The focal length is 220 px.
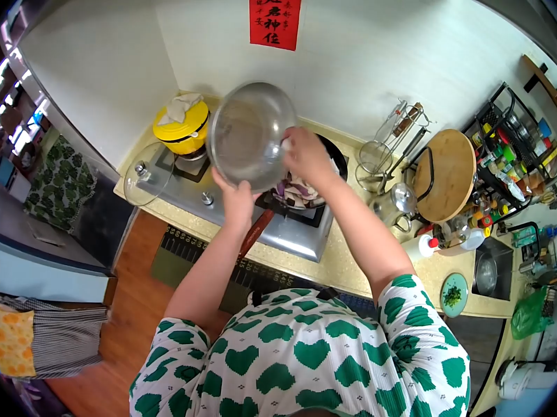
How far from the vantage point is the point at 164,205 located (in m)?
0.72

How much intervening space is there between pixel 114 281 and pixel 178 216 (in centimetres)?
120.9

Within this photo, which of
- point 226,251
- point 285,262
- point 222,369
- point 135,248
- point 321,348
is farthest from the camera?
point 135,248

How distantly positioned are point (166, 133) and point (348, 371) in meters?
0.75

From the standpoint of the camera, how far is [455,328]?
1206 mm

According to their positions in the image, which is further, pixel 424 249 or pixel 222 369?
pixel 424 249

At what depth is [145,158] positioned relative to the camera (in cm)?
76.9

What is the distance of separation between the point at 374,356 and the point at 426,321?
0.09 metres

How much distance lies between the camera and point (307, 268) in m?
0.69

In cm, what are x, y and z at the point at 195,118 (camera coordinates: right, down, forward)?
(-27.9, -29.9, 64.0)

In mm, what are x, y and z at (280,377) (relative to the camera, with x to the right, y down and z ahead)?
(2, 196, 191)

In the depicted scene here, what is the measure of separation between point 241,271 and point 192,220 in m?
0.86

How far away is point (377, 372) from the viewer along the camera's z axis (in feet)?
0.56

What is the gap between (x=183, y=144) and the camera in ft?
2.12

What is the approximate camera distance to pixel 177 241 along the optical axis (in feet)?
4.90

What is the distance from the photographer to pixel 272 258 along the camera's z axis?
2.269 feet

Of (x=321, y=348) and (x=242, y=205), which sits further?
(x=242, y=205)

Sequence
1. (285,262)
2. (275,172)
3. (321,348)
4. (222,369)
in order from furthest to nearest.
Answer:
(285,262)
(275,172)
(321,348)
(222,369)

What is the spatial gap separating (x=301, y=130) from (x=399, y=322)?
0.39 meters

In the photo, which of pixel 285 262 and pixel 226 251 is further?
pixel 285 262

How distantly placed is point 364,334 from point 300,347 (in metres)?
0.09

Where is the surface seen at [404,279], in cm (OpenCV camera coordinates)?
(21.4, 12.4, 30.6)

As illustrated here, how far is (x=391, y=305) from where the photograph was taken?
28.5 centimetres
